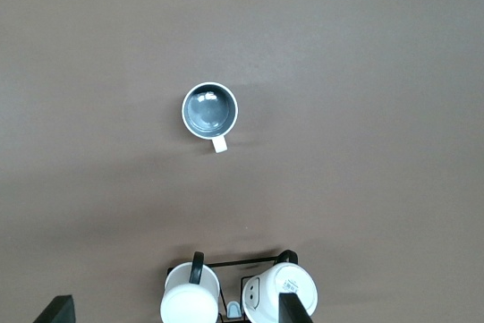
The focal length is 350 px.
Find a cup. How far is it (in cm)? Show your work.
Position in the image: (210, 105)
Endpoints: (201, 137), (218, 83)
Apparent size = sqrt((218 - 201)**2 + (137 - 83)**2) = 57 px
True size ~ 9.0 cm
Distance from the camera = focal length * true size / apparent size = 350 * 9.0 / 57 = 55.3 cm
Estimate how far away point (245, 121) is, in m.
0.60
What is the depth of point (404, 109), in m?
0.59
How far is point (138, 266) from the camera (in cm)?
66.0
